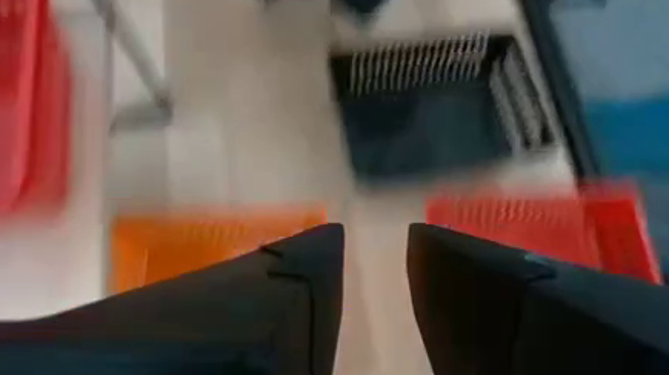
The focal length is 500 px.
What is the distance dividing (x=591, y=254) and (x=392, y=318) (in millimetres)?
166

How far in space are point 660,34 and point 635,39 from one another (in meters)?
0.077

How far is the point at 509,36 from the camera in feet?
1.334

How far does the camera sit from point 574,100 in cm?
43.8

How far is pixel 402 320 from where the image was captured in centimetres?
37.4

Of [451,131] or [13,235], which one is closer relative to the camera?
[13,235]

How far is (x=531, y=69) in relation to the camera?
43.0 centimetres

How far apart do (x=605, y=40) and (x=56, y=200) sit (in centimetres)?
143.9

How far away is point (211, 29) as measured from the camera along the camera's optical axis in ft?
1.439

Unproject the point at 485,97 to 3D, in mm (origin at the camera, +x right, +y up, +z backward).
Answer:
(131, 78, -429)

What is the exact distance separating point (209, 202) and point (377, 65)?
0.175 metres

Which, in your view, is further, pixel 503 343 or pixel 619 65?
pixel 619 65

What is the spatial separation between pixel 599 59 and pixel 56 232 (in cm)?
139.4

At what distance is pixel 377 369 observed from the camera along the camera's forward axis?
363mm

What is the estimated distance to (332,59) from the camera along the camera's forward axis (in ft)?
1.300

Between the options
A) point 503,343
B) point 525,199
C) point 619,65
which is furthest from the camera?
point 619,65

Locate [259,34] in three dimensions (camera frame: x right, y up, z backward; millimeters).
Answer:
(-68, 137, -439)

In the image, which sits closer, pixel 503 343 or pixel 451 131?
pixel 503 343

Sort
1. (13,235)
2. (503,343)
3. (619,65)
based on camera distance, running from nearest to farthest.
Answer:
1. (503,343)
2. (13,235)
3. (619,65)

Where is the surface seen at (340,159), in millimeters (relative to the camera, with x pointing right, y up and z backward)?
(5, 24, -408)

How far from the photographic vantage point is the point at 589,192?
1.201 feet

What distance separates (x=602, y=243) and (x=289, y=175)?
9.85 inches

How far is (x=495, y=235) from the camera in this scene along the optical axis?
393mm
